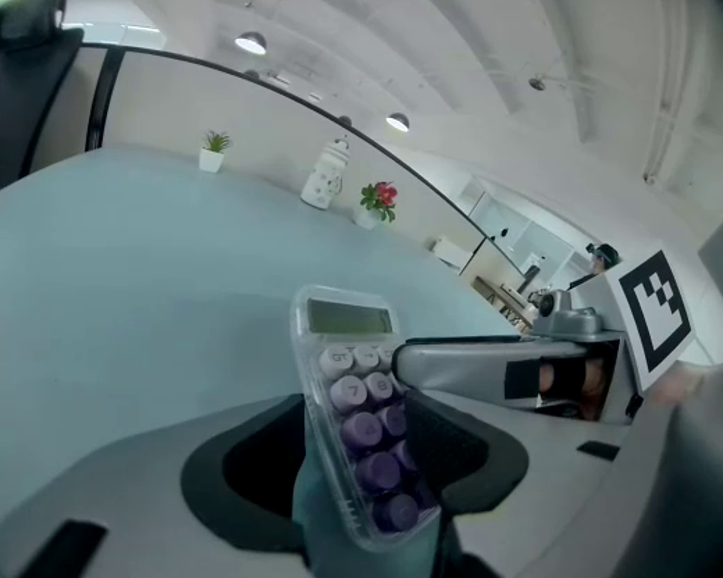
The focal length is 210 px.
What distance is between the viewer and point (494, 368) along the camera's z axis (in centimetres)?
8.4

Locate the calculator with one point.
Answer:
[358, 410]

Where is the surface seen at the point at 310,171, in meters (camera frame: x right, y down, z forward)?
(-0.147, -0.350, 0.564)

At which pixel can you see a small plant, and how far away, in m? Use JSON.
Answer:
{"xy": [213, 145], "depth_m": 0.329}

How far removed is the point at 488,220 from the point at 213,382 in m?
5.732

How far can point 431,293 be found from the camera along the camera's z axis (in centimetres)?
42.1

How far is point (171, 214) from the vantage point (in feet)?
0.608

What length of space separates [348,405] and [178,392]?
8.7 centimetres

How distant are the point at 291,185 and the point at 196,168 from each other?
0.270 metres

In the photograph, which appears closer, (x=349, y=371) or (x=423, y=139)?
(x=349, y=371)

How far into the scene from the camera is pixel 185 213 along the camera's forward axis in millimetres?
203

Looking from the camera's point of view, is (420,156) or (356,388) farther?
(420,156)

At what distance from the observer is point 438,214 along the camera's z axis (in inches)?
36.80

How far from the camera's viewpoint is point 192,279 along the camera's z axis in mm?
139

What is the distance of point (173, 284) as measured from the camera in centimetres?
12.5

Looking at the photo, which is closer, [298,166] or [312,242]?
[312,242]

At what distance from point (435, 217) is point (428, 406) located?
0.995m

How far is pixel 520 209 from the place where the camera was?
3934 mm

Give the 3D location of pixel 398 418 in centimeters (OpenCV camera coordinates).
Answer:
(1.9, 6.6, 9.6)
